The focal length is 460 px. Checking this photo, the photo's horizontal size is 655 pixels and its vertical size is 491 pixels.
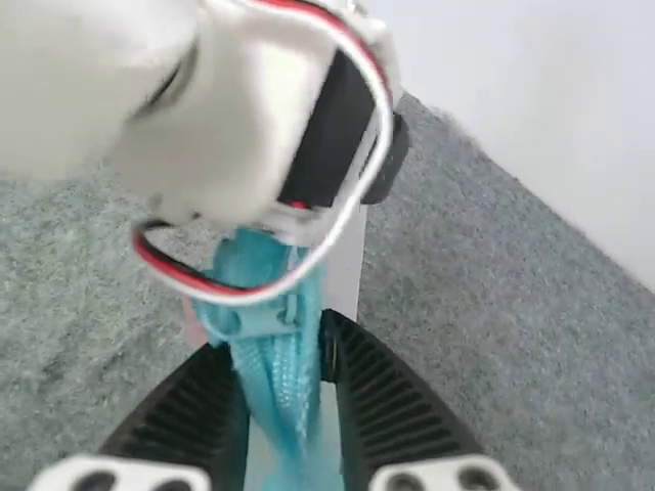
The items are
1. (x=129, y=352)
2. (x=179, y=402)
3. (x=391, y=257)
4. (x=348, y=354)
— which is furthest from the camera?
(x=391, y=257)

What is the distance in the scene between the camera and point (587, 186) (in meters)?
0.431

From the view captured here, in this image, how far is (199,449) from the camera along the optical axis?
84mm

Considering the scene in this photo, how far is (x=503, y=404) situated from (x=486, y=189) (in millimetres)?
191

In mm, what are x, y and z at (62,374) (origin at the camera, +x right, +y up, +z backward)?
(-162, -76, -272)

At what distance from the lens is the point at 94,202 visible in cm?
32.6

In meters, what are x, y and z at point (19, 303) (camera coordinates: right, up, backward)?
(-0.195, -0.035, -0.284)

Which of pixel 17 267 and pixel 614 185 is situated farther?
pixel 614 185

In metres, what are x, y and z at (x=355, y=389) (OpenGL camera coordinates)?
(0.004, -0.032, -0.103)

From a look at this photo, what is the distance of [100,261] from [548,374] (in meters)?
0.332

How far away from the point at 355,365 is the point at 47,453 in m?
0.233

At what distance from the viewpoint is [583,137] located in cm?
40.6

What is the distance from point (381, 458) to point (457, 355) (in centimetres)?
27.3

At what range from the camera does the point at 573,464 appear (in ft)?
1.065

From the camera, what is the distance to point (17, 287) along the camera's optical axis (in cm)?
28.8

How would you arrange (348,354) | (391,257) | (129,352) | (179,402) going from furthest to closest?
(391,257) > (129,352) > (348,354) > (179,402)

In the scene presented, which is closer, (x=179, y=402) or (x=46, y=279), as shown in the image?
(x=179, y=402)

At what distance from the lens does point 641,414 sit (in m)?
0.356

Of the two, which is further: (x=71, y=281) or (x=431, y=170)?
(x=431, y=170)

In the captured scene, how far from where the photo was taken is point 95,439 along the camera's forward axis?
26.2cm

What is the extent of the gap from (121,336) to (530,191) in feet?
1.206

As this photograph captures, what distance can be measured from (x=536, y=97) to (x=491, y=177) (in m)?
0.078

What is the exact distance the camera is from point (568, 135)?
413mm
